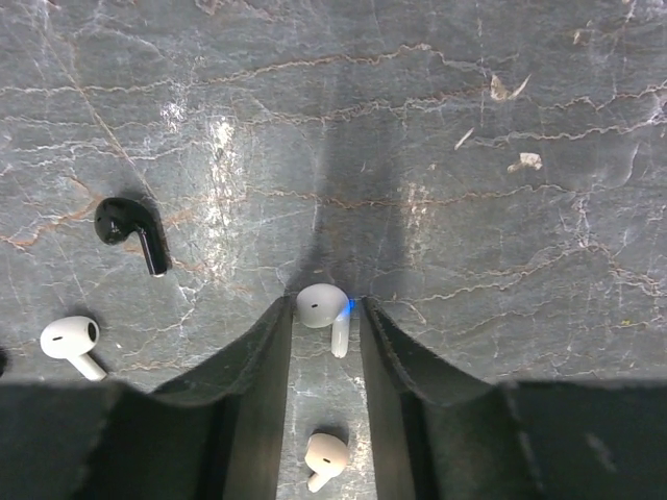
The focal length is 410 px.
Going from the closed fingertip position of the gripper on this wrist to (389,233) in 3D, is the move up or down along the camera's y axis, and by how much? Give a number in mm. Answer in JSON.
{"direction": "up", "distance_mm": 27}

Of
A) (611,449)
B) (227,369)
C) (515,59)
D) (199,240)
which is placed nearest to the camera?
(611,449)

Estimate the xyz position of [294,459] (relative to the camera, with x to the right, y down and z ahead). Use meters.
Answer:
(-0.016, 0.091, 0.177)

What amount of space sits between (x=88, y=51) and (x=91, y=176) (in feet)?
0.13

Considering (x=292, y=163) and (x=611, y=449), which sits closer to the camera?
(x=611, y=449)

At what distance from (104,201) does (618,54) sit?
6.63 inches

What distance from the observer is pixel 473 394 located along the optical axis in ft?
0.21

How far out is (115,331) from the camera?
0.523 ft

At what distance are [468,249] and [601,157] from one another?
52 mm

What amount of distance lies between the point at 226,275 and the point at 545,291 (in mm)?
117

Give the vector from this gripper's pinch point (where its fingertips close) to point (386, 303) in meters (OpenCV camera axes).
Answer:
(0.022, -0.001, 0.002)

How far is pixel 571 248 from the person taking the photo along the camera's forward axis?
0.14 m

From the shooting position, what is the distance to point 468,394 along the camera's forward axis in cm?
6.7

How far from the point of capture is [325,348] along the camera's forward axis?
158 millimetres

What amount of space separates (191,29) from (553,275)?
0.15 meters

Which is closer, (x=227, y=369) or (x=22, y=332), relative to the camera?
(x=227, y=369)

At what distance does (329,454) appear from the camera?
16.1cm

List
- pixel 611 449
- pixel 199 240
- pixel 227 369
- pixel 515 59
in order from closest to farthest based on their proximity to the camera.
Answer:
pixel 611 449
pixel 227 369
pixel 515 59
pixel 199 240

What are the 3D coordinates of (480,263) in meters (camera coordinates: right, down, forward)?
(0.053, 0.004, 0.145)

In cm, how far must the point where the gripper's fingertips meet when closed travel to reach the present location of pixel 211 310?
4.4

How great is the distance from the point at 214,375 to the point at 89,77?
109mm

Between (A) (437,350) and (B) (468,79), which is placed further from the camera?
(A) (437,350)

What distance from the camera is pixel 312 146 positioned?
0.13m

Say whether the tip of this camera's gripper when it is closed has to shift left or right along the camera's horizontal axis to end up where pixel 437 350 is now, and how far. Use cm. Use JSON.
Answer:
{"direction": "right", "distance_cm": 4.3}

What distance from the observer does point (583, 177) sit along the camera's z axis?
13.4cm

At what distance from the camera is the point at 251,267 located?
0.488 feet

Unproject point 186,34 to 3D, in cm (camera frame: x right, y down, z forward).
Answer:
(-4.5, -6.7, 12.5)
